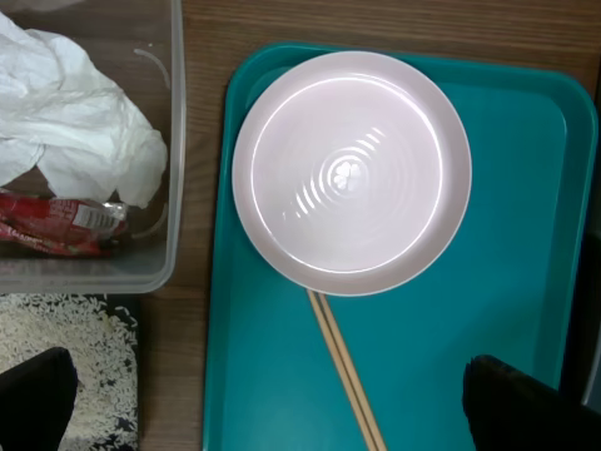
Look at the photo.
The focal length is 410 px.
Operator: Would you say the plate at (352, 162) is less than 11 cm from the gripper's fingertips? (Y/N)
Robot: N
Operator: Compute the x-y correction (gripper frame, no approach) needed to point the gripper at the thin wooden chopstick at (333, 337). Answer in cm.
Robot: 5.3 to the right, then 16.4 down
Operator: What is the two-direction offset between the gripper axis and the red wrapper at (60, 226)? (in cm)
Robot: 15.7 to the left, then 6.0 down
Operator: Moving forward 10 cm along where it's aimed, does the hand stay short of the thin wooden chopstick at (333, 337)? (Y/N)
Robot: Y
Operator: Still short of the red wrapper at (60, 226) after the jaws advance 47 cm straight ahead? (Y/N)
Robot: N
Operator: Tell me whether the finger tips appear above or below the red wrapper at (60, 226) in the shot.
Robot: below
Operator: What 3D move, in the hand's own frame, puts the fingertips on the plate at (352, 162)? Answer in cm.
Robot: 6.5 to the right, then 2.5 down, then 24.6 forward
